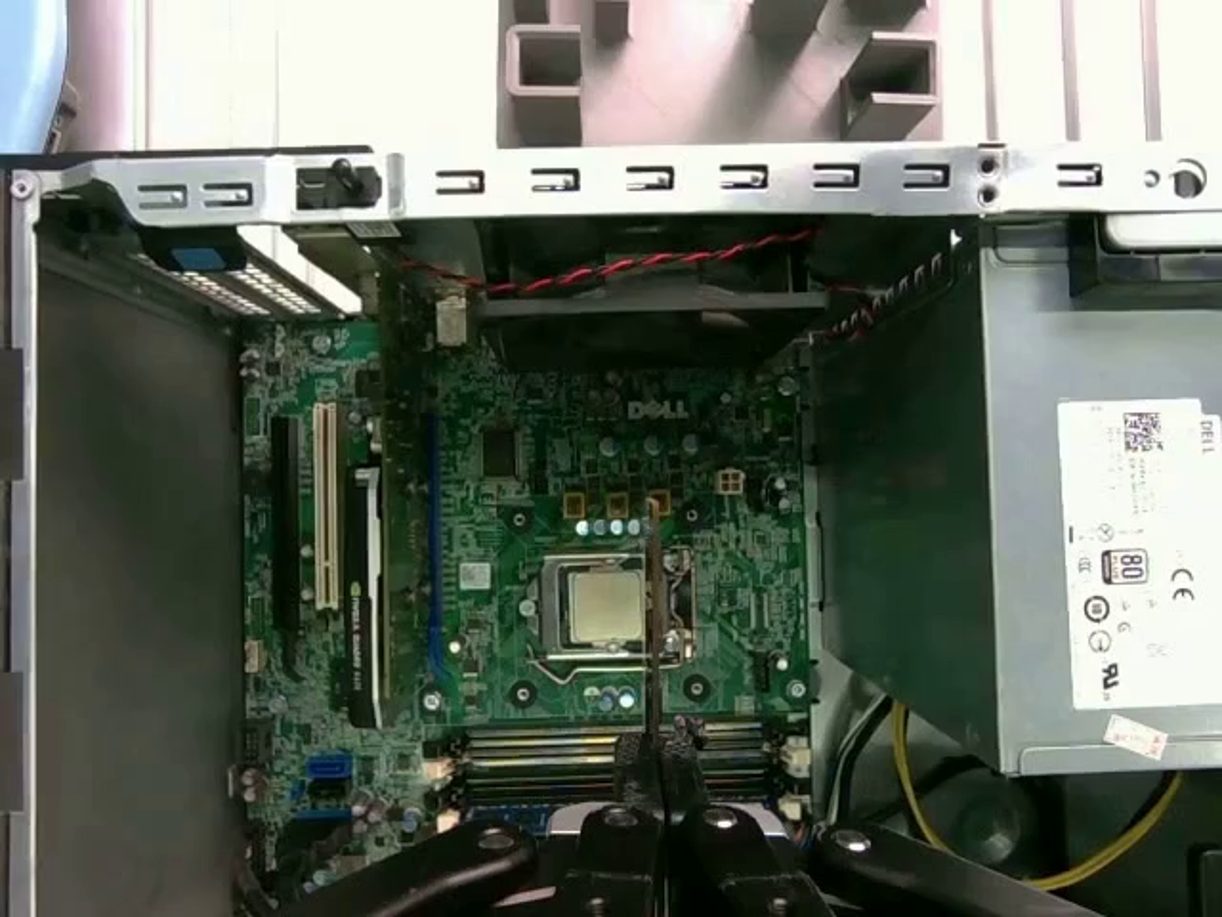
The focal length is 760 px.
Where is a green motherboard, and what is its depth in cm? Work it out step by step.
Pixel: (451, 507)
Endpoints: (245, 590), (806, 590)
Size in pixels = 806 - 245 = 561 px
True size ≈ 24.4 cm
Distance = focal length * true size / size in pixels = 760 * 24.4 / 561 = 33.1 cm
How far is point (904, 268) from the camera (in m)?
0.230
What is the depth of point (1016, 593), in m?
0.191
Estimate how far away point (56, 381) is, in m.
0.212
